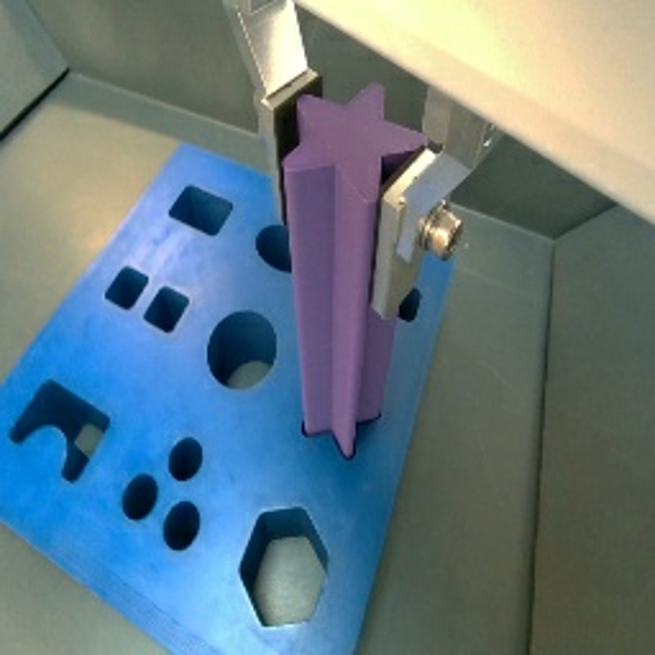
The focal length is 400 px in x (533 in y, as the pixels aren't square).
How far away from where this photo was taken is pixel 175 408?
0.235m

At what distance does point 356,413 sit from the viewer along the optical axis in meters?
0.202

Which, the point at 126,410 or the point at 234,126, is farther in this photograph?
the point at 234,126

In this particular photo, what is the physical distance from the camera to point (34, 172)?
0.384 m

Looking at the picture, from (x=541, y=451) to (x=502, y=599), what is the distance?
83mm

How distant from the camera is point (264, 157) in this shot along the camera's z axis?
1.315 feet

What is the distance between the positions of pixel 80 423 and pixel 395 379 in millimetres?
216

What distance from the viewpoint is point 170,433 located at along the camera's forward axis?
0.228 meters

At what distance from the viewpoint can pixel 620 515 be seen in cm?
21.9

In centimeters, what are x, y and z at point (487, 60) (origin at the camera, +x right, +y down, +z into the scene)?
(3.0, -3.6, 7.0)

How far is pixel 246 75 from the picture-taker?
0.376 meters

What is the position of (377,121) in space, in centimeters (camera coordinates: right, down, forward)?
(1.8, -5.0, 12.8)

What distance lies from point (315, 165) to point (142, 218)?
0.733ft

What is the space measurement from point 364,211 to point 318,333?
0.193 feet

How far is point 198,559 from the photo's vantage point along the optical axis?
0.201m

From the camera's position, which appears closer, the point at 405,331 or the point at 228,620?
the point at 228,620

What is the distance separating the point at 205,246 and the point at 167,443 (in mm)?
111

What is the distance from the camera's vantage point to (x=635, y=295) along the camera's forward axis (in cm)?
26.7

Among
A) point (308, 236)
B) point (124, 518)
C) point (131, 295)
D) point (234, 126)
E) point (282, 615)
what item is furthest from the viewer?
point (234, 126)

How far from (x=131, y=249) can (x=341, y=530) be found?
0.672 feet

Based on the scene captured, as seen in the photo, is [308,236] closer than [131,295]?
Yes

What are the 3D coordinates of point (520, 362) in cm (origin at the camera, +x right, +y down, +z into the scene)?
(15.6, 2.0, 30.9)

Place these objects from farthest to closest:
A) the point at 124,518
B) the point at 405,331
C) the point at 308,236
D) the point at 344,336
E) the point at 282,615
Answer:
the point at 405,331 → the point at 282,615 → the point at 124,518 → the point at 344,336 → the point at 308,236
